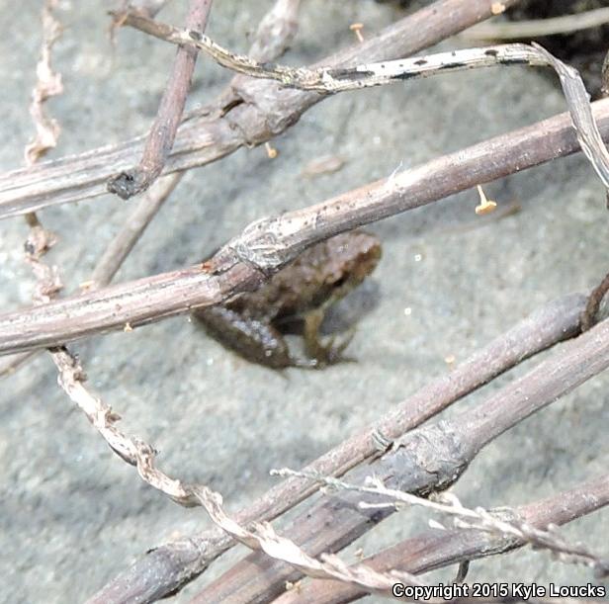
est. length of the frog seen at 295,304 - 2.3 centimetres
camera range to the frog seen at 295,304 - 15.3 centimetres
